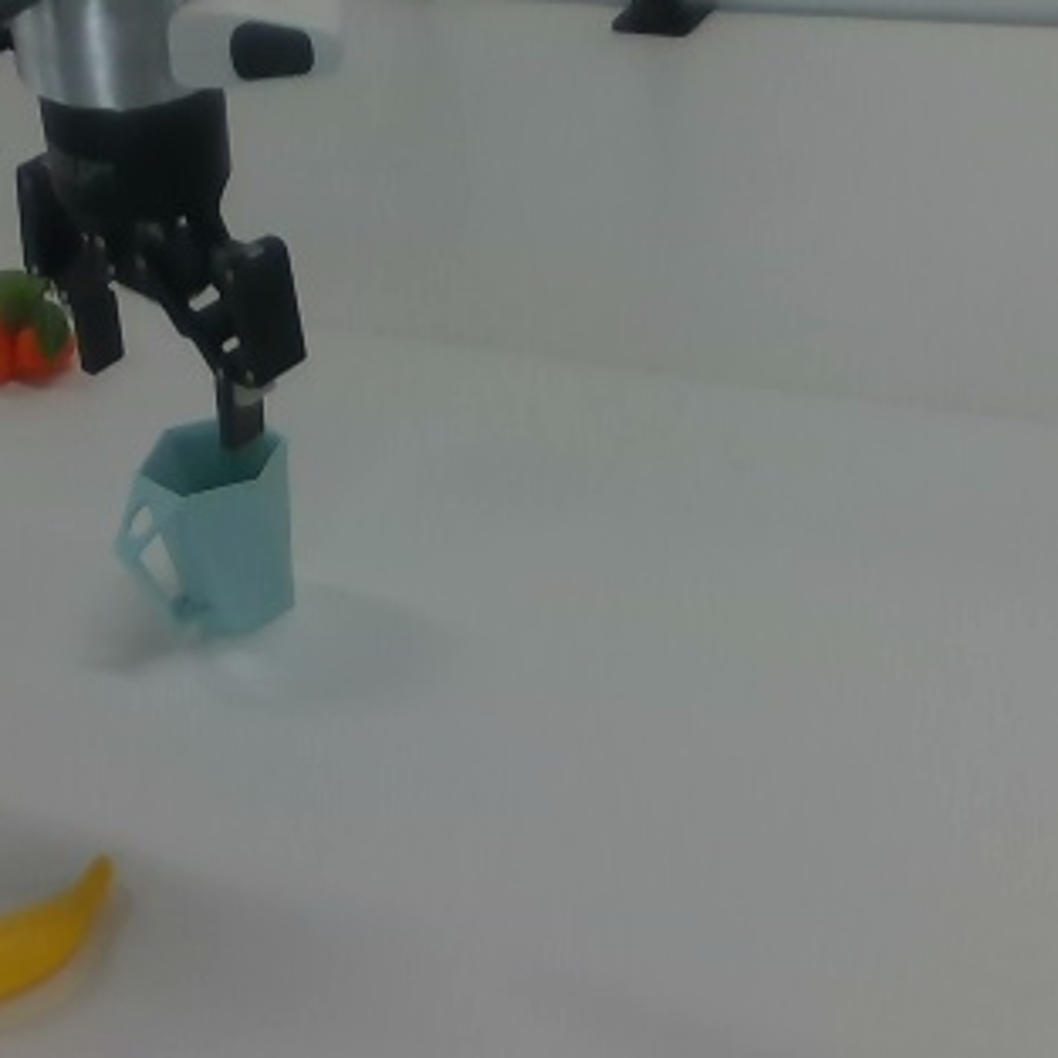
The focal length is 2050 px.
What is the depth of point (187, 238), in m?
0.831
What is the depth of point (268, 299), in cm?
83.5
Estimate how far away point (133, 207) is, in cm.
81.6
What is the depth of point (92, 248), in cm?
86.6
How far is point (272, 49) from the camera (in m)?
0.783
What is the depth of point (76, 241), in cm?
92.4
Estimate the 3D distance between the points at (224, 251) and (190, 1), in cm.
10.7
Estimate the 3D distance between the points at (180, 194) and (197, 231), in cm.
2.0
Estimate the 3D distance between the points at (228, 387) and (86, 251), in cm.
8.5
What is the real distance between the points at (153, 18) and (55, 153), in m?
0.083
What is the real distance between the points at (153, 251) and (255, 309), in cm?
5.4
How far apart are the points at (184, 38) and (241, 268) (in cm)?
9.6
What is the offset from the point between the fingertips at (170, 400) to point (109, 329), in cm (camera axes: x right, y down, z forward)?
-2.9, -3.3, 1.6
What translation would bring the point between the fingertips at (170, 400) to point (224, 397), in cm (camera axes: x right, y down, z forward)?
2.8, 0.0, -5.2
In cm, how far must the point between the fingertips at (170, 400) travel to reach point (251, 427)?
5.9
